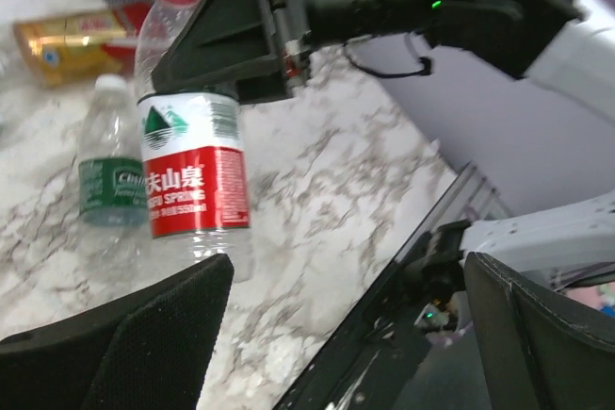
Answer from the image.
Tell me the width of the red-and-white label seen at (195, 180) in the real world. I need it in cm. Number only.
6.0

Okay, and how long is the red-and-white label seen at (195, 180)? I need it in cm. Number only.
8.5

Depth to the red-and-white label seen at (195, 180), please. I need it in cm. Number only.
25.0

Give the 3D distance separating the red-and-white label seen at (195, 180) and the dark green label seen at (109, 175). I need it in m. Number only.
0.208

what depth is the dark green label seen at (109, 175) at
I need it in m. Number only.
0.397

